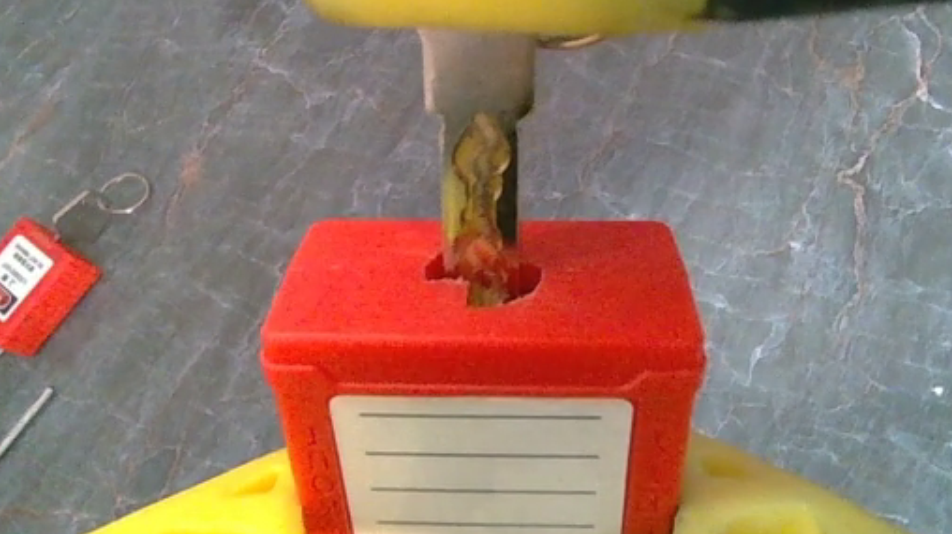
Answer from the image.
What's the vertical direction in the image for the gripper to retreat from the key at pixel (482, 160)?
down
With respect to the padlock at pixel (482, 413), does the key at pixel (482, 160) appear down or up in the frame?
up
